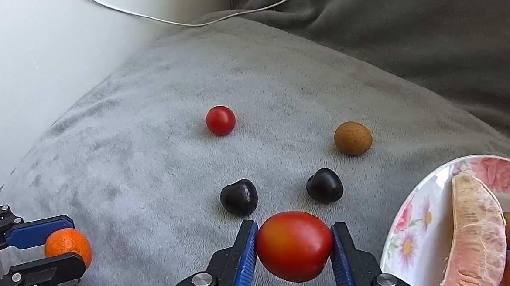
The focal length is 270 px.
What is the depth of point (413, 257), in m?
0.132
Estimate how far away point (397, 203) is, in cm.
17.3
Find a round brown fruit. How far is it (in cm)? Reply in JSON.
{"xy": [353, 138], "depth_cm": 18.8}
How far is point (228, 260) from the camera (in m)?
0.090
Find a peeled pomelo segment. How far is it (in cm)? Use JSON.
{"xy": [474, 239], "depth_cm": 12.5}
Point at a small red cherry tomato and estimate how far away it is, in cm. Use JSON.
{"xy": [220, 120], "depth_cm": 21.5}
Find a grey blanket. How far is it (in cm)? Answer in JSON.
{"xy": [123, 130], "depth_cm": 23.3}
